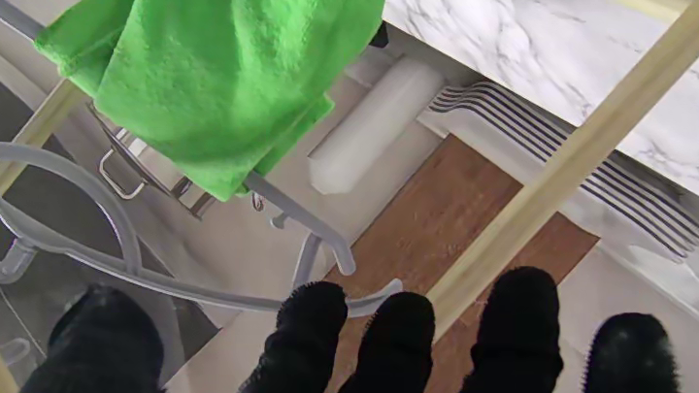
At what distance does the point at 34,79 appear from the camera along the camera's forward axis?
2.367 feet

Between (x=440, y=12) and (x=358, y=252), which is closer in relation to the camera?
(x=440, y=12)

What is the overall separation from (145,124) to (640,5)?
241 mm

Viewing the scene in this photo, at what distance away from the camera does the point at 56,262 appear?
1.984 ft

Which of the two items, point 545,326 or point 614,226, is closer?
point 545,326

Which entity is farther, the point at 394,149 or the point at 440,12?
the point at 394,149

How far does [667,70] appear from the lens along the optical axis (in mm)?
206

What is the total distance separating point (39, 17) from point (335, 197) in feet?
1.674

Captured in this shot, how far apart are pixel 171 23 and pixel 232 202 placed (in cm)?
32.0

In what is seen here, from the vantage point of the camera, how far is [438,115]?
52.1cm

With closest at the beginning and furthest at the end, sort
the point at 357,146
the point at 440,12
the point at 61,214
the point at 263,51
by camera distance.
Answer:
the point at 263,51
the point at 440,12
the point at 357,146
the point at 61,214

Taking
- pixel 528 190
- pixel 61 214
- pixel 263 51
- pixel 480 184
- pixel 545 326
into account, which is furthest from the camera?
pixel 61 214

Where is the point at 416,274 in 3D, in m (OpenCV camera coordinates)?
(0.060, 0.072, 0.488)

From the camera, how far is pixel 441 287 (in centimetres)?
21.2

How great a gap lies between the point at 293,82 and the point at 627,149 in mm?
281

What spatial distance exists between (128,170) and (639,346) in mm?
611

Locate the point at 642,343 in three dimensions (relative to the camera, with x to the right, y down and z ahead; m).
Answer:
(0.063, 0.032, 0.116)

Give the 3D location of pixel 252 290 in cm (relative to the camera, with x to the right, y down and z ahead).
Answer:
(-9.7, 9.5, 52.1)

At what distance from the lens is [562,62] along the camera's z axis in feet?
1.235

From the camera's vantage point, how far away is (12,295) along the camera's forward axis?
608 mm

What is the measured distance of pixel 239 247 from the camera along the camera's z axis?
540mm

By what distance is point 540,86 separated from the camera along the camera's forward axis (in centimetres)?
43.2

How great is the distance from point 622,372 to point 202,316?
0.470 m
